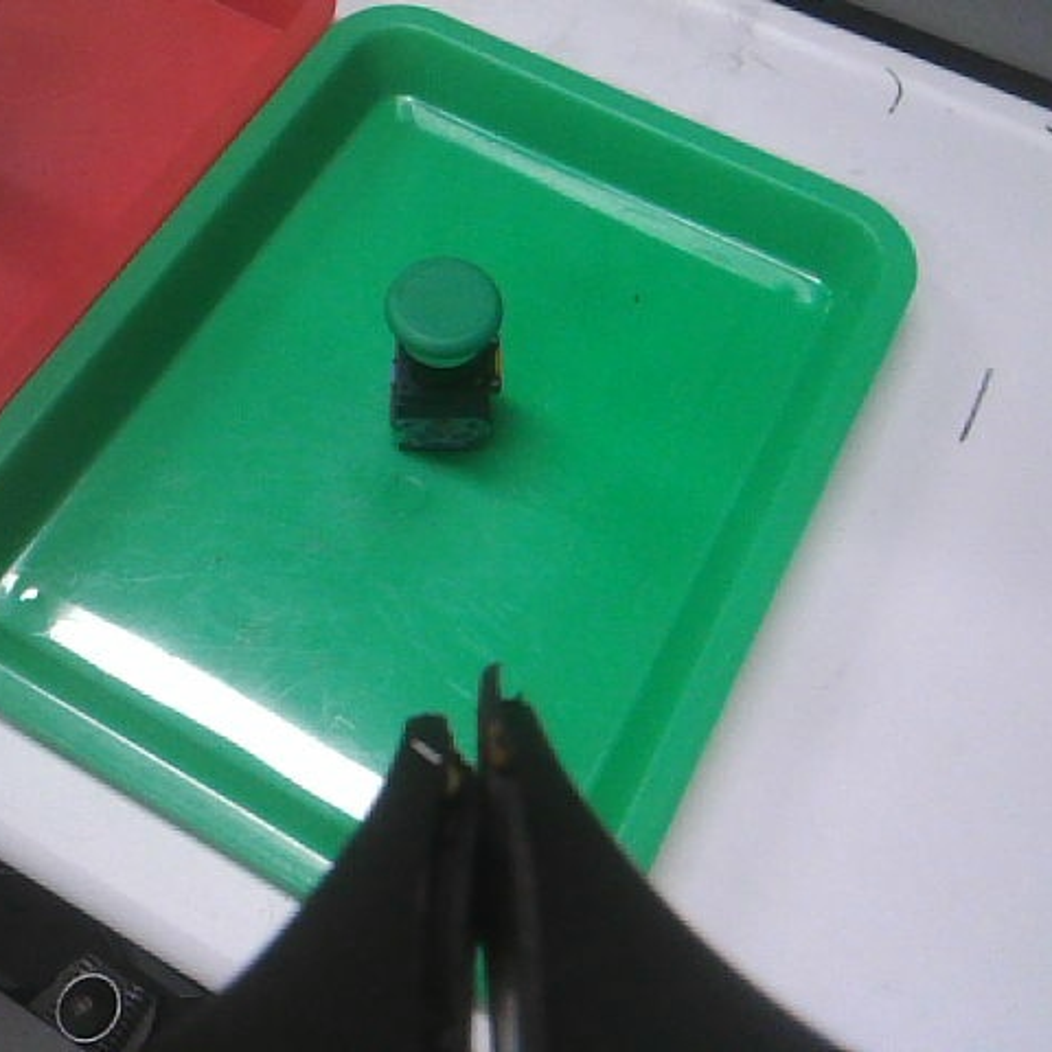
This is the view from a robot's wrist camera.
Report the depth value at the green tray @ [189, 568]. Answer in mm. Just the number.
374
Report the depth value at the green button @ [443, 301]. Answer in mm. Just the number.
338
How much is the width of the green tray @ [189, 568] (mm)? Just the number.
255
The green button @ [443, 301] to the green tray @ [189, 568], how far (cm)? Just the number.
12.9
